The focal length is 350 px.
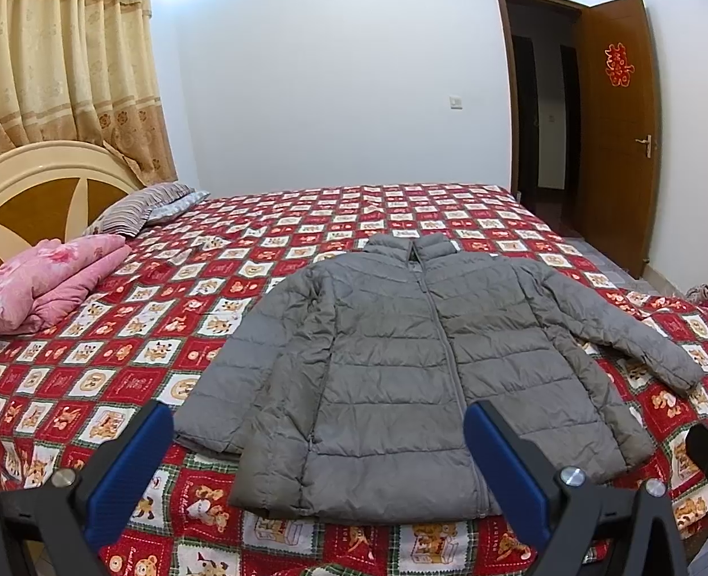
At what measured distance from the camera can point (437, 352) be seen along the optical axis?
1.542ft

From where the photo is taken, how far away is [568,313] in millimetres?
529

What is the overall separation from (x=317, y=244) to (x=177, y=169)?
176.7cm

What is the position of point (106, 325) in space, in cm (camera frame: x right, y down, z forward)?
(-53.0, 7.7, 61.1)

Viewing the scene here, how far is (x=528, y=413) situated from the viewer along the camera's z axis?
350mm

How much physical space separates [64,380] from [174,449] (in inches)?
12.37

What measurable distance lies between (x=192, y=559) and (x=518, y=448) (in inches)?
13.59

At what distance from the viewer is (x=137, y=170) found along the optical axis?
159.5 centimetres

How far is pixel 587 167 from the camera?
231.8cm

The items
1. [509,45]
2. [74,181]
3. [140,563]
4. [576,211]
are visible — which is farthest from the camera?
[576,211]

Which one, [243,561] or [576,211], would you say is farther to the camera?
[576,211]

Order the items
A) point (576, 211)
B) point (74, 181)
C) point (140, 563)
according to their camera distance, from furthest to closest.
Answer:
point (576, 211) → point (74, 181) → point (140, 563)

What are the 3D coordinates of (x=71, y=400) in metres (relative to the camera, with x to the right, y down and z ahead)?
(-0.440, 0.175, 0.395)

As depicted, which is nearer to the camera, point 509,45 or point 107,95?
point 107,95

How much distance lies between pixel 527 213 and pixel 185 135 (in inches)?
90.81

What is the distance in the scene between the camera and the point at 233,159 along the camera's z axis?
2.39 metres

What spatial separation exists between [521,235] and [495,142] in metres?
1.69

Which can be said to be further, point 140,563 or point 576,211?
point 576,211

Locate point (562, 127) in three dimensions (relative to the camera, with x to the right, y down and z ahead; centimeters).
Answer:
(263.0, -198.5, 344.1)

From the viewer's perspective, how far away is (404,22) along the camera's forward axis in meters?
1.89

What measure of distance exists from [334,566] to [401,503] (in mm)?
91

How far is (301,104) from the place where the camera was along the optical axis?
2.20 metres

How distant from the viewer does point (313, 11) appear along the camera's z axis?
6.146 ft
